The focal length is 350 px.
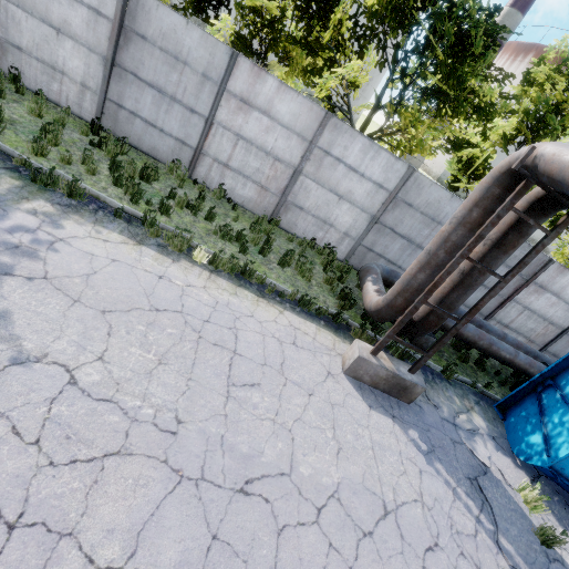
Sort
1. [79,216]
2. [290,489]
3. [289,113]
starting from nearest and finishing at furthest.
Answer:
1. [290,489]
2. [79,216]
3. [289,113]

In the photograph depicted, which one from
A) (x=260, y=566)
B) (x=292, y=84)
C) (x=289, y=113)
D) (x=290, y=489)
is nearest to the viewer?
(x=260, y=566)

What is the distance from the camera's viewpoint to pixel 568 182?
4.51m

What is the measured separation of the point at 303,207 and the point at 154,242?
5335 millimetres

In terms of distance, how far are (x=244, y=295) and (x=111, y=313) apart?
288 cm

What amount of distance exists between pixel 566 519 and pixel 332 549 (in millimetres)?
6238

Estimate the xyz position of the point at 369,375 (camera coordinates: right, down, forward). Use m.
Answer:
(1.80, 1.94, 7.35)

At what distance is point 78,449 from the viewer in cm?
395

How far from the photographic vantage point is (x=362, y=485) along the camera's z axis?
5.40 meters

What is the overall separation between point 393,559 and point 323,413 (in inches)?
89.7

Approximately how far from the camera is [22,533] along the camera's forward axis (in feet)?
10.5

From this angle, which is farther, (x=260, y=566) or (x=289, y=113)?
(x=289, y=113)

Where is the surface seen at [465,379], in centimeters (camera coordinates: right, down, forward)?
(513, 269, 975)

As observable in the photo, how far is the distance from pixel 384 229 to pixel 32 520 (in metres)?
10.8

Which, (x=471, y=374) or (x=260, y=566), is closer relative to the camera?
(x=260, y=566)

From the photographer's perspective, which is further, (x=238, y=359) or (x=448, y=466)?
(x=448, y=466)

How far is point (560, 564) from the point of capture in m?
6.13

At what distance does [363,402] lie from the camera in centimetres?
700

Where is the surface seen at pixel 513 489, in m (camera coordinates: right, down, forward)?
(4.76, 4.27, 7.03)

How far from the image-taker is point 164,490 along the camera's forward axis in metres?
4.03

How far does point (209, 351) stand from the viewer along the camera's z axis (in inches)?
239

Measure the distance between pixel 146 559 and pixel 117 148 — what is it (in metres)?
9.50

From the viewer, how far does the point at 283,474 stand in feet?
16.1
